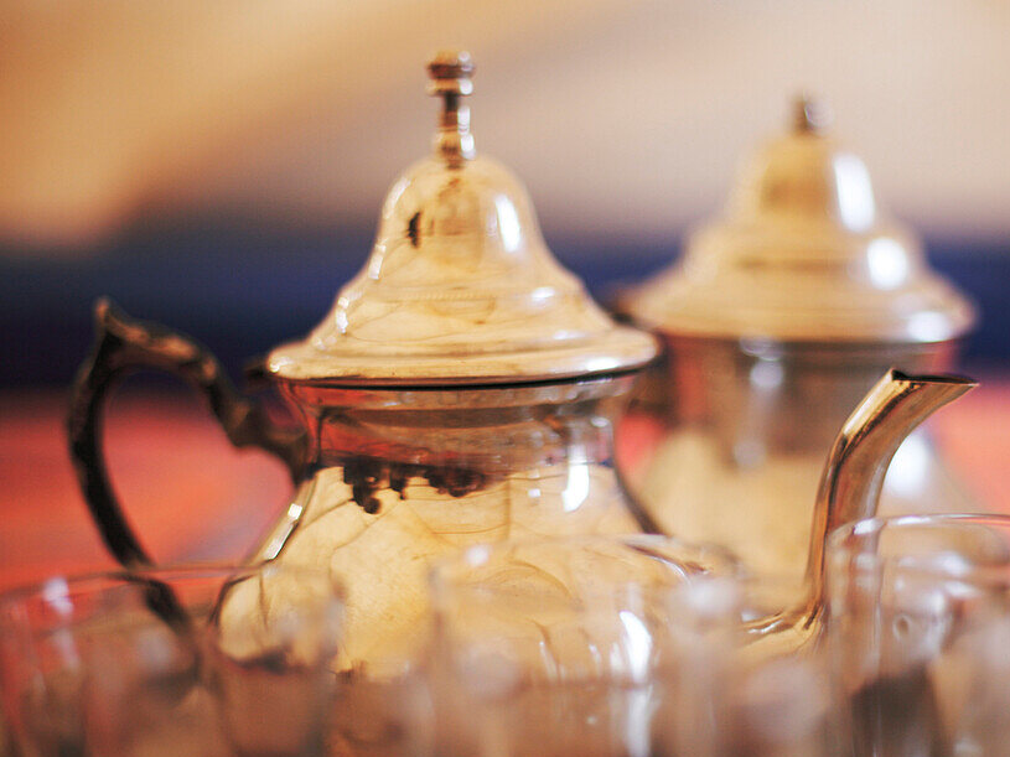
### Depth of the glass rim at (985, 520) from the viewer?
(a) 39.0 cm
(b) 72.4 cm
(a)

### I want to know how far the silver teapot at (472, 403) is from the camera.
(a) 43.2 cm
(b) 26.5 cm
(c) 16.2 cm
(a)

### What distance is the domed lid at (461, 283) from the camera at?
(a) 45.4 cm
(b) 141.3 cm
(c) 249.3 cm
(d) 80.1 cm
(a)

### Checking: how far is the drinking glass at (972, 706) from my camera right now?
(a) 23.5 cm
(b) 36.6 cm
(b)

